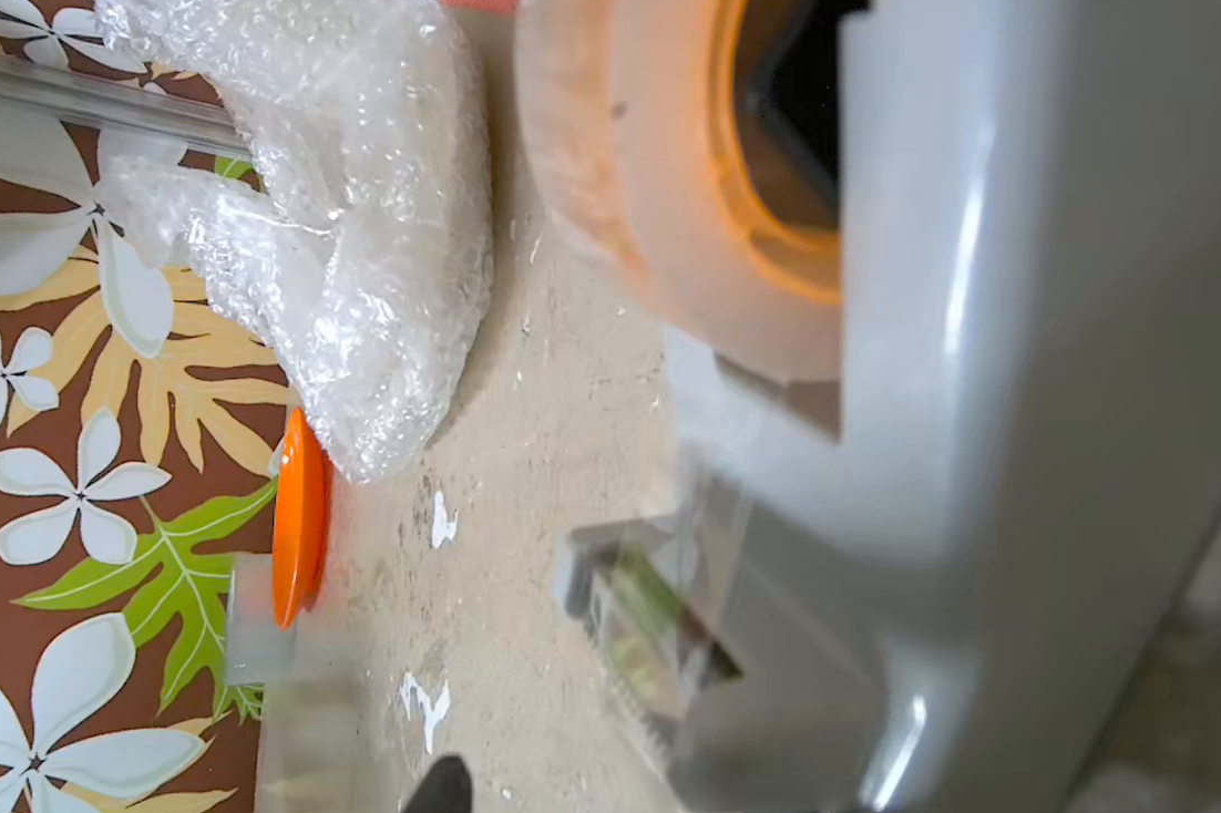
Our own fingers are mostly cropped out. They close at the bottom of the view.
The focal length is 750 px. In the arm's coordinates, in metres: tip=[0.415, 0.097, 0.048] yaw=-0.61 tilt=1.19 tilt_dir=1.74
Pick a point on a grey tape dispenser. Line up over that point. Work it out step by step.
Grey tape dispenser: pixel (1096, 286)
Spot straight below the gripper: (824, 766)
Error right in the image ≈ 0.064 m
Error up in the image ≈ 0.045 m
Image right, in the arm's axes = (cos(yaw), sin(yaw)) = (cos(-0.61), sin(-0.61)) = (0.820, -0.573)
Image up, in the arm's axes = (-sin(yaw), cos(yaw)) = (0.573, 0.820)
Move = error right × image right + error up × image up = 0.064 × (0.820, -0.573) + 0.045 × (0.573, 0.820) = (0.078, 0.000) m
Goal = tip + move = (0.415, 0.097) + (0.078, 0.000) = (0.493, 0.097) m
Distance to move = √(0.078² + 0.000²) = 0.078 m
Already lined up (within 0.02 m)? 0.078 ≥ 0.02, so no
